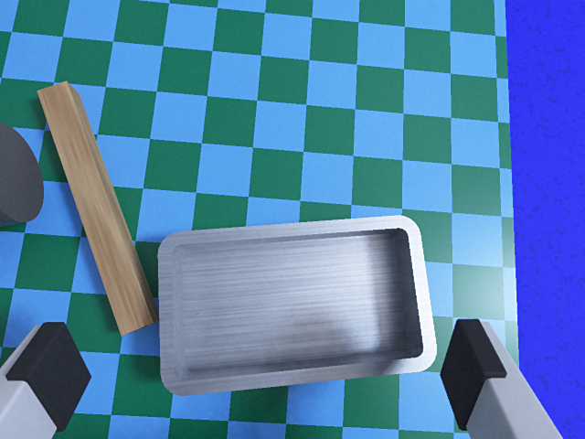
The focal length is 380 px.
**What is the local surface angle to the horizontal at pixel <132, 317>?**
0 deg

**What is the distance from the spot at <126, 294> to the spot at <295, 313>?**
56 mm

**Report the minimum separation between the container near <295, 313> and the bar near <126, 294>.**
4 mm

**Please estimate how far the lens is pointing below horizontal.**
79 deg

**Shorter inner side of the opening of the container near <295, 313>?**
40 mm

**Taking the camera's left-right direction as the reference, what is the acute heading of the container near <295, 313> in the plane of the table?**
5 deg

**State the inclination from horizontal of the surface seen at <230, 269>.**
0 deg

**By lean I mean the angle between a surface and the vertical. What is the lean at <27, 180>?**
0 deg

